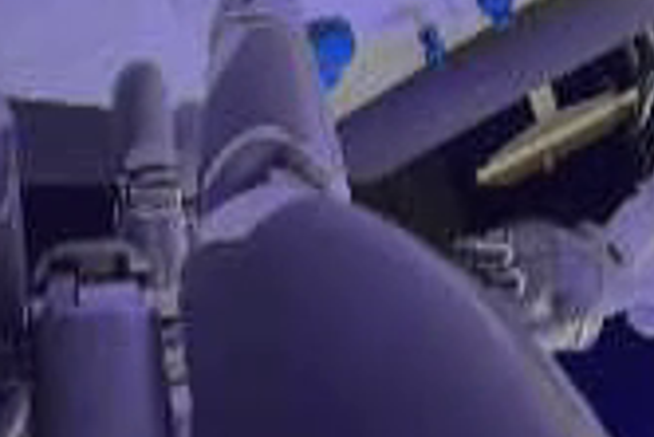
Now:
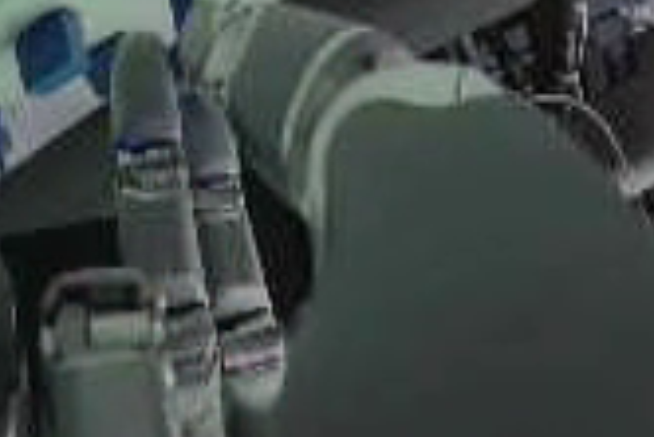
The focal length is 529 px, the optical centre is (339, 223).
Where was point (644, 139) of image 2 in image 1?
out of view
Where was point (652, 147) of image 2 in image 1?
out of view
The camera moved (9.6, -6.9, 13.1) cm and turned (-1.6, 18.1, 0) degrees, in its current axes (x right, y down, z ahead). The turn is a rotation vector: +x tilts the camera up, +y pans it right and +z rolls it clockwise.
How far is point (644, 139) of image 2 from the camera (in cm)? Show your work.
Match in image 1: out of view, so can't triangulate
Estimated depth ≈ 141.5 cm
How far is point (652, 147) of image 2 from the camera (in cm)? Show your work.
Match in image 1: out of view, so can't triangulate
Estimated depth ≈ 141.6 cm
